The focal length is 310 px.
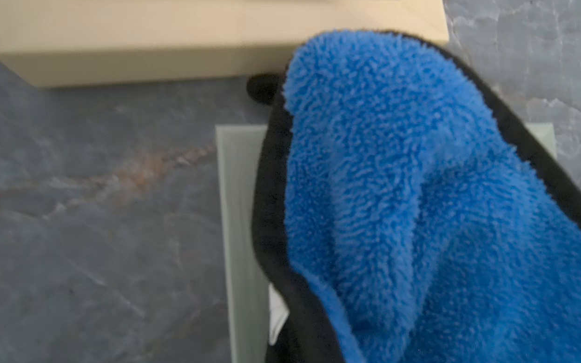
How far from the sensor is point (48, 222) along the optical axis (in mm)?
110

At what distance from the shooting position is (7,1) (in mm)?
95

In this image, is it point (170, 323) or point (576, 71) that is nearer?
point (170, 323)

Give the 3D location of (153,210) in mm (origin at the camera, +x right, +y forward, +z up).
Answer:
(-45, 115, -10)

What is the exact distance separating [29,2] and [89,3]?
1.3 centimetres

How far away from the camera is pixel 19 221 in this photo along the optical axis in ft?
0.36

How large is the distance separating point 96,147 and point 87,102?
14 mm

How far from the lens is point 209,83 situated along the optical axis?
12.2cm

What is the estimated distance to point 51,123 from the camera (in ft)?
0.37

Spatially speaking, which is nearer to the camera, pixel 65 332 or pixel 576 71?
pixel 65 332

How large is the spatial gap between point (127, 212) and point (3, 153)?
3.7 cm

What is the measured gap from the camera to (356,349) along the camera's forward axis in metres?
0.06

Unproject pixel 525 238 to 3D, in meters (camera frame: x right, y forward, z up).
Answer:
(0.060, 0.070, -0.013)

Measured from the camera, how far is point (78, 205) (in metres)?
0.11

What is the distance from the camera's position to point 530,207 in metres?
0.07

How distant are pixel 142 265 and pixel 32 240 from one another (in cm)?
3.1
